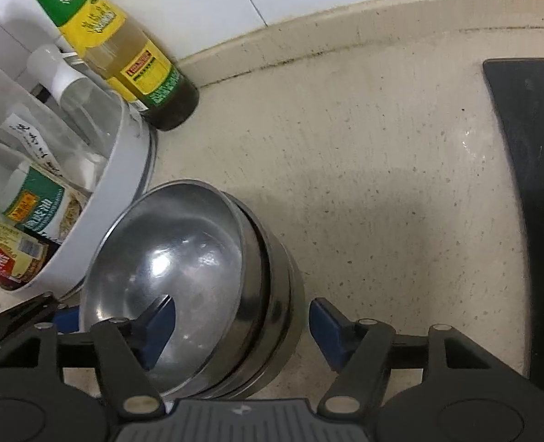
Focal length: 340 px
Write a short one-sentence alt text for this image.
A robot gripper hovers over shiny metal bowls on a counter beside a group of bottles.
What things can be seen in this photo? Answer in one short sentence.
There are stacked metal bowls, several bottles, a white container holding some of them, a dark flat object and black gripper fingers.
Work out how far the green-and-yellow bottle near (114, 42) is from the camera's viewpoint. In mm, please.
About 276 millimetres
What's the spatial distance between the green-and-yellow bottle near (114, 42) and the surface at (439, 19), in mm?
About 316 millimetres
At what distance from the camera does the surface at (513, 55) appear, in mm?
About 223 millimetres
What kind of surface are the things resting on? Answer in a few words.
A beige speckled countertop
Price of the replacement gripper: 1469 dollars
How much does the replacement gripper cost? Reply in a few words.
1469 dollars
